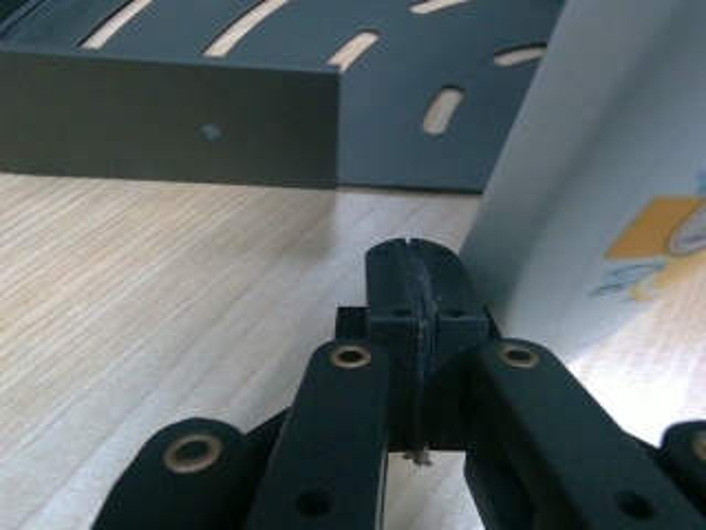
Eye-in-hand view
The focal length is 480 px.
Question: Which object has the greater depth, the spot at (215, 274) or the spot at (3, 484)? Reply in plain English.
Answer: That would be the spot at (215, 274).

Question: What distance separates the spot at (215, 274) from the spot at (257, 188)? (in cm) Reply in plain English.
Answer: 2.9 centimetres or so.

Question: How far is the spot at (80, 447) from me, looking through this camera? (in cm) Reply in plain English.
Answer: Close to 10.1 centimetres.

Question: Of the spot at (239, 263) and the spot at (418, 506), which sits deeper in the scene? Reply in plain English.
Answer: The spot at (239, 263), by depth.

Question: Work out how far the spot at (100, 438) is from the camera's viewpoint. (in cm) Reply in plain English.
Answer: Roughly 10.2 centimetres.

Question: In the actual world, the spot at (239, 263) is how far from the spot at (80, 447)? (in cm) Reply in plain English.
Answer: Looks like 5.3 centimetres.

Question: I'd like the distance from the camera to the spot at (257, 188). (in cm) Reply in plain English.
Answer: The spot at (257, 188) sits about 13.8 centimetres away.

